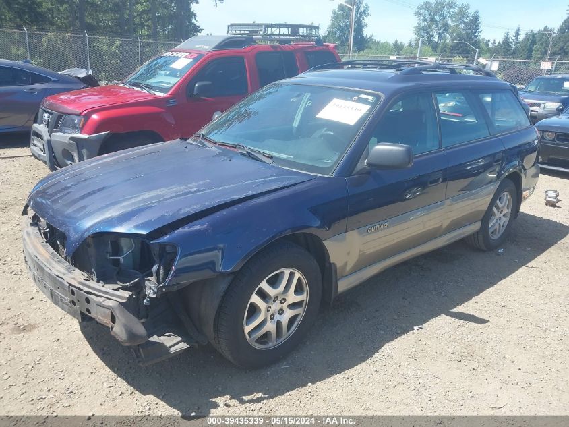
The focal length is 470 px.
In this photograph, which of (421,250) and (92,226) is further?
(421,250)

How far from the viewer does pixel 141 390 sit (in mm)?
2785

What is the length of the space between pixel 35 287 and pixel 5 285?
26 centimetres

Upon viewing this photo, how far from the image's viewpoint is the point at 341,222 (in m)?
3.18

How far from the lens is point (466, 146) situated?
167 inches

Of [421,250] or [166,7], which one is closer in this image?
[421,250]

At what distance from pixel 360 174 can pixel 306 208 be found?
569 millimetres

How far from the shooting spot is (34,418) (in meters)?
2.53

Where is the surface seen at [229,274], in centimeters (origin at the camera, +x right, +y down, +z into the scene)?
(-31, 35, 267)

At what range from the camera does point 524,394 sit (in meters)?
2.95

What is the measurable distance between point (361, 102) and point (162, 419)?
8.43 ft

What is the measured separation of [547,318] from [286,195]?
2513 mm

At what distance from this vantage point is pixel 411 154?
3200 mm

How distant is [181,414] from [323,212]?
1473 mm

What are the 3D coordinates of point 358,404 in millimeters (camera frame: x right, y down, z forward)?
(437, 1128, 2772)

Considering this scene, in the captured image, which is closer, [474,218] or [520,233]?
[474,218]

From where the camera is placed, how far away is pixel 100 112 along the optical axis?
5.69 metres

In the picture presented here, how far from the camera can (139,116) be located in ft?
19.4

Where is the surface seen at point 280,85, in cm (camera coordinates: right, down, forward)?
(-4, -118, 431)

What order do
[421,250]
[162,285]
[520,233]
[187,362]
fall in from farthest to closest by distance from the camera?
[520,233] > [421,250] > [187,362] > [162,285]

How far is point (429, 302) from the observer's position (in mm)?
3981

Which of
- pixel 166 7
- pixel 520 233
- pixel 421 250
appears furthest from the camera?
pixel 166 7

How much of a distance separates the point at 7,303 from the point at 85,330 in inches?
30.0
